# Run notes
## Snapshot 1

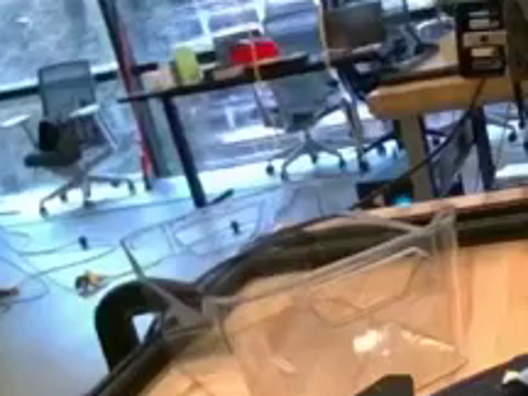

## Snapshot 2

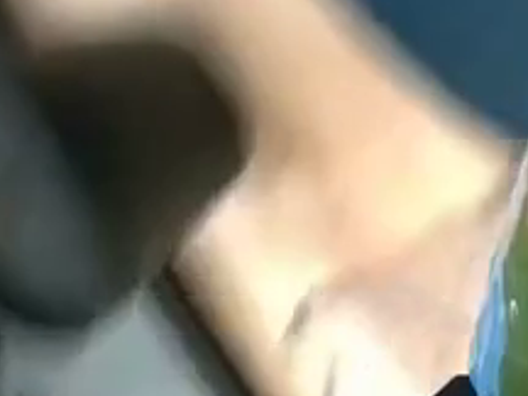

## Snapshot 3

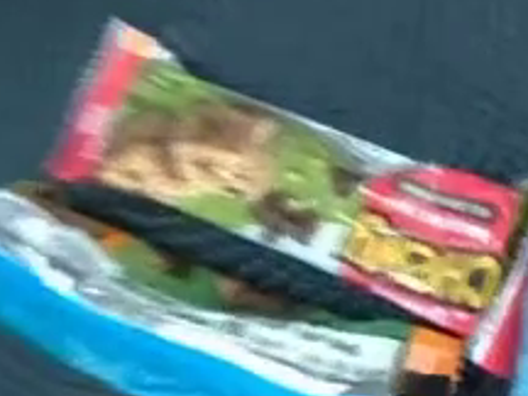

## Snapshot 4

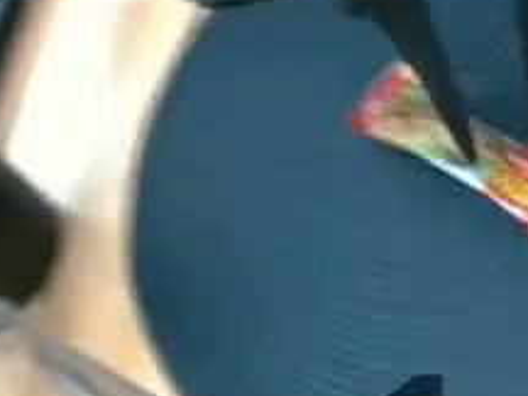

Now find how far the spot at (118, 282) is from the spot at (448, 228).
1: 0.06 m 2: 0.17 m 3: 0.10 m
2

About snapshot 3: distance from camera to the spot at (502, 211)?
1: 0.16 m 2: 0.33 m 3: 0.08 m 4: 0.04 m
1

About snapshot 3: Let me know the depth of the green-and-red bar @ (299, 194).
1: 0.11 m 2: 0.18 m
2

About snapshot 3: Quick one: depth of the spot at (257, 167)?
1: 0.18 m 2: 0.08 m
1

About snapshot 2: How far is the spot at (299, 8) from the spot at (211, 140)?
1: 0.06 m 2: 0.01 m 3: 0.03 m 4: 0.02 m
1

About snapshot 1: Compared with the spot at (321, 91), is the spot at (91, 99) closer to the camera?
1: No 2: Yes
1

